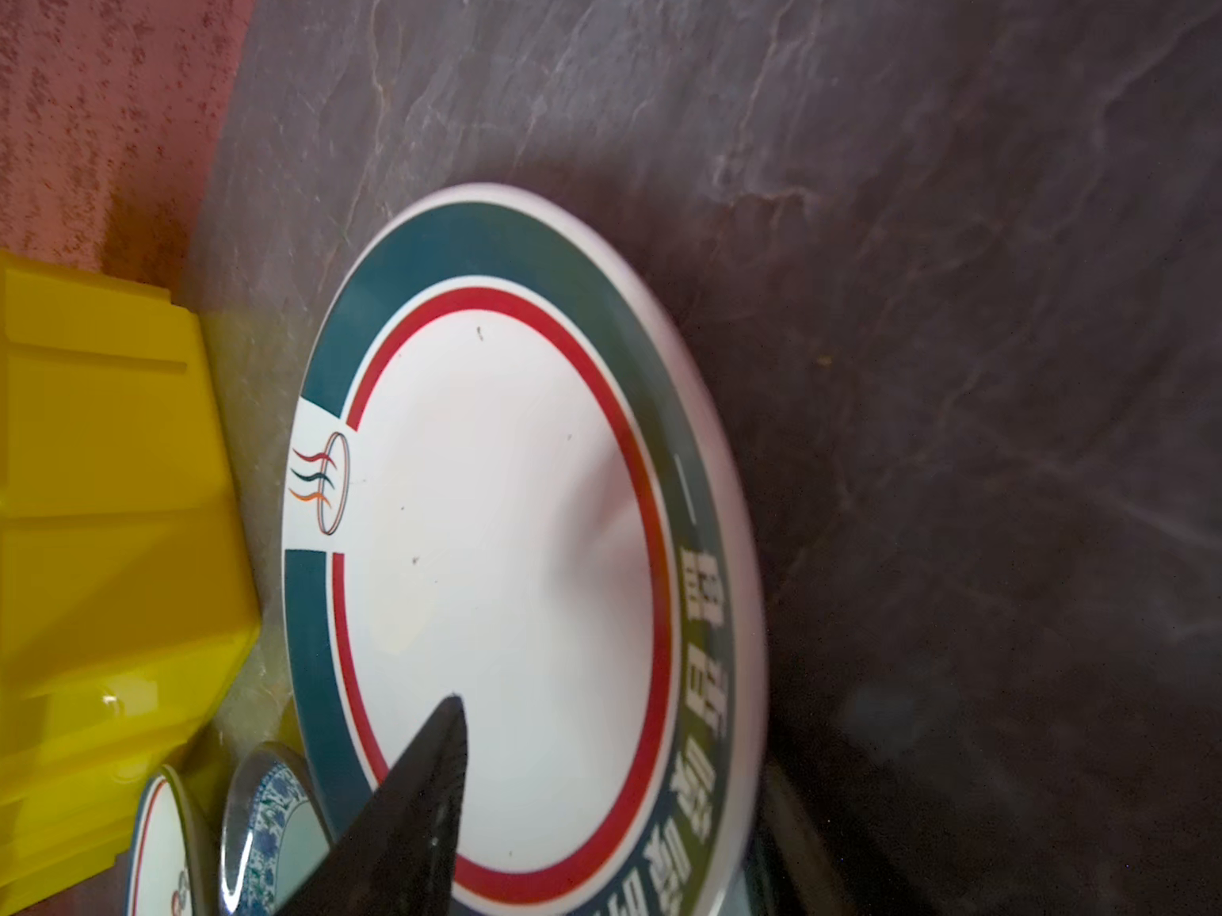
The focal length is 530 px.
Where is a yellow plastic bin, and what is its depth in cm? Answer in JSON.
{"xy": [103, 607], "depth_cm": 21.9}
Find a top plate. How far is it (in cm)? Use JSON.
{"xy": [515, 528], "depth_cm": 12.4}
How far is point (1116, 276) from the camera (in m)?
0.067
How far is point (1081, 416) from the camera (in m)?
0.069
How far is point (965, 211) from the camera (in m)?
0.078
